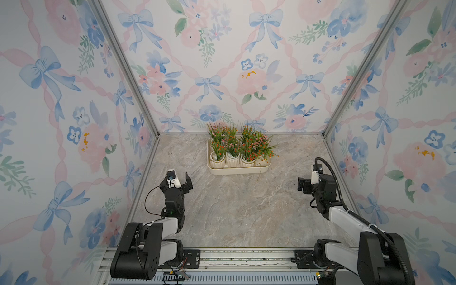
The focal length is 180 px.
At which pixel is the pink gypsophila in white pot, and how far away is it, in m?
(217, 132), 1.001 m
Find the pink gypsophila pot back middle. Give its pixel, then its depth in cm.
(233, 154), 103.1 cm
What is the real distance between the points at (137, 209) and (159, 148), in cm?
41.1
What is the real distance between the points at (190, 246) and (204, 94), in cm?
80.3
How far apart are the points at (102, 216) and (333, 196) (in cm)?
95.1
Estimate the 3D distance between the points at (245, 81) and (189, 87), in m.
0.314
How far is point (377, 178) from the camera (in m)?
0.832
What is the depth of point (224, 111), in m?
1.139
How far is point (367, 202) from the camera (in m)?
0.892
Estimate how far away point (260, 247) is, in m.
0.793
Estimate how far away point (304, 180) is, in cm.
83.5
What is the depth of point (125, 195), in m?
0.933
